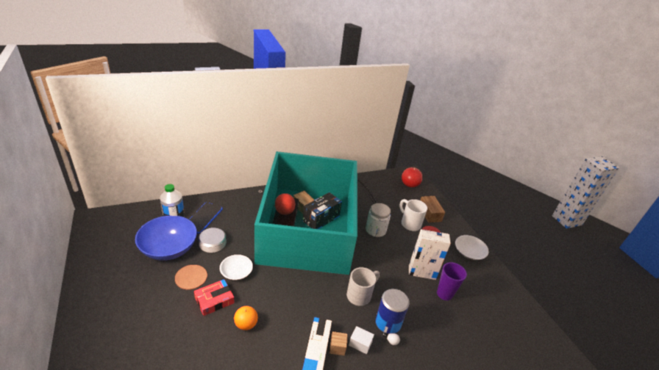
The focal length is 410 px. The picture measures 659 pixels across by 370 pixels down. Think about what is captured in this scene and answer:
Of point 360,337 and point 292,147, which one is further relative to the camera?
point 292,147

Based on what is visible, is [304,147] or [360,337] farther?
[304,147]

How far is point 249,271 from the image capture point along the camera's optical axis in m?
1.234

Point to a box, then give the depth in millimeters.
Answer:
[322,211], 1411 millimeters

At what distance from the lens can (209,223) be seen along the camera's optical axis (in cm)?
141.3

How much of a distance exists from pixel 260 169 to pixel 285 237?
0.724m

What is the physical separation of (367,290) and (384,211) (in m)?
0.326

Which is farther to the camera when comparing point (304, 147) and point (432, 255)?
point (304, 147)

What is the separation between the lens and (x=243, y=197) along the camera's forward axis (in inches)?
60.73

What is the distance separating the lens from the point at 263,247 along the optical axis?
1247 mm

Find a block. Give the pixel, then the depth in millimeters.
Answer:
(338,343), 1062 millimeters

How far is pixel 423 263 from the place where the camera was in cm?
128.5

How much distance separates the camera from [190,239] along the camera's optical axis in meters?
1.317

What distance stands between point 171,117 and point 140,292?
0.707 metres

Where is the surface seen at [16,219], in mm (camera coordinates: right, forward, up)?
(-697, 915, -76)

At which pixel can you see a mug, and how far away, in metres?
(362, 279), 1.245 metres

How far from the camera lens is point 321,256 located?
1256mm

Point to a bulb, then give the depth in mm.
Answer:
[392, 338], 1106 mm

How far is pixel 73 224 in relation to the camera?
1.346m

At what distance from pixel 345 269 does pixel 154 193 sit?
959 millimetres

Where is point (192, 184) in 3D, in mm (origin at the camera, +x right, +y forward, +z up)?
(-601, 1800, 2)
